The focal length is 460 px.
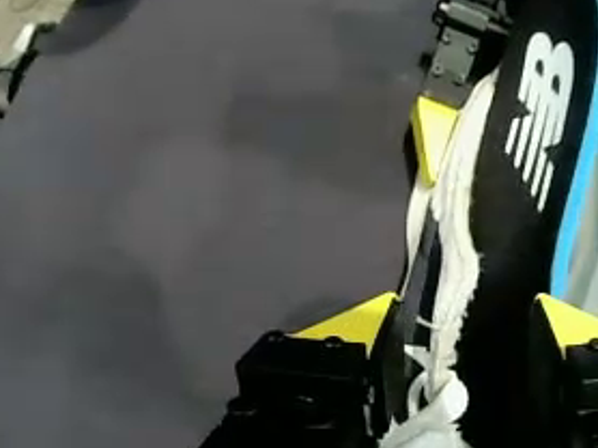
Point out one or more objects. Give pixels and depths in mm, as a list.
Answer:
- insole (525, 143): 140 mm

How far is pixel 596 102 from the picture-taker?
110mm

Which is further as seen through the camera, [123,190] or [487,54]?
[123,190]

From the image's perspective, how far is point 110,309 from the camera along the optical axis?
0.797ft

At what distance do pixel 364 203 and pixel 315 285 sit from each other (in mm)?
52

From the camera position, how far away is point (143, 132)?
270mm

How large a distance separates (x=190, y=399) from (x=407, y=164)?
17.8 cm

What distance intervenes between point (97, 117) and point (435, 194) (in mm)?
223

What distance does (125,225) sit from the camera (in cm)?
25.5

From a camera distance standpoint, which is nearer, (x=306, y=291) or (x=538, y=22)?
(x=538, y=22)

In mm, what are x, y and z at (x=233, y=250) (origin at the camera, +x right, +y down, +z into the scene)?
(-36, 15, 244)

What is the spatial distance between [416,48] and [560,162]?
0.566ft

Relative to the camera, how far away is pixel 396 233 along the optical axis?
0.775ft

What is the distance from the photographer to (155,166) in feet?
0.861

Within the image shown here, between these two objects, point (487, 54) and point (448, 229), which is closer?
point (448, 229)

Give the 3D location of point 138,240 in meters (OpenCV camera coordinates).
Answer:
(-0.094, 0.013, 0.251)

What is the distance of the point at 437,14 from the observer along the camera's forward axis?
0.710ft

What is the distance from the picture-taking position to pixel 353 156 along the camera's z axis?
251 millimetres
